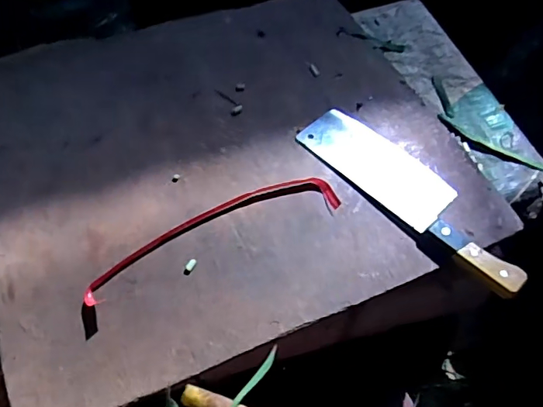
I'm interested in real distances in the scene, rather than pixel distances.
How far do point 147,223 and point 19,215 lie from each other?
0.455ft

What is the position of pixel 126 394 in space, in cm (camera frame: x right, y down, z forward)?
(-12.6, 16.6, 40.7)

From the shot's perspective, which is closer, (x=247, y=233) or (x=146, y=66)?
(x=247, y=233)

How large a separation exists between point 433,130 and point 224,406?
15.14 inches

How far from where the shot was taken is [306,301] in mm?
460

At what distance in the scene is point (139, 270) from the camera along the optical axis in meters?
0.464

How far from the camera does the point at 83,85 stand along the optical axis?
0.597 meters

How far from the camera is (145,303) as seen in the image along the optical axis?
44.9 cm

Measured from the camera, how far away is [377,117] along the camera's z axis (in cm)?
58.0

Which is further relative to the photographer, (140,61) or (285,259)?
(140,61)

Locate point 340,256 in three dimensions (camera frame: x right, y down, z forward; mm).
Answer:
(68, 53, 486)

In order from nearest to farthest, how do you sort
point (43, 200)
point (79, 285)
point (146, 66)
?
point (79, 285) → point (43, 200) → point (146, 66)

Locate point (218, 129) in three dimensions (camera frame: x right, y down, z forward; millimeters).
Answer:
(-62, -86, 562)

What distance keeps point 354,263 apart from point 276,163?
14.1 cm

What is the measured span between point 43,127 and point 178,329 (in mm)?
301

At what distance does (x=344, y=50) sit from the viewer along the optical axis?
2.099ft

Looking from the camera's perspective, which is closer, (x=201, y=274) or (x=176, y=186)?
(x=201, y=274)

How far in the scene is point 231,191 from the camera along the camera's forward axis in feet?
1.708

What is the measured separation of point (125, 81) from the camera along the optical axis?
0.602 m

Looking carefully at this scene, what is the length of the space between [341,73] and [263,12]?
0.489 feet

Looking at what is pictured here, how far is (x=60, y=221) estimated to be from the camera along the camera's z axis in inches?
19.33

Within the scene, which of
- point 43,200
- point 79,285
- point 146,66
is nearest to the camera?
point 79,285

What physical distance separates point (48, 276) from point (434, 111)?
0.479 metres
